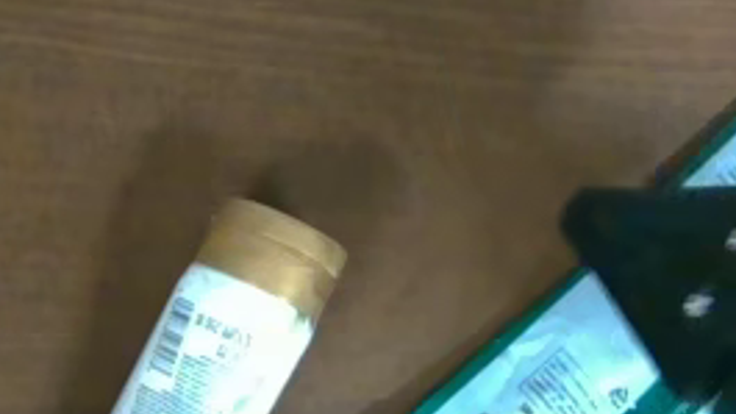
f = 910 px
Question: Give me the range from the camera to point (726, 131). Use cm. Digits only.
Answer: 38.6

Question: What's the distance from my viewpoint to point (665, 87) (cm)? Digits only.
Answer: 38.7

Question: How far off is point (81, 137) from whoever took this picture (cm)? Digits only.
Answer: 32.2

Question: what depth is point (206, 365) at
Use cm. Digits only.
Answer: 28.1

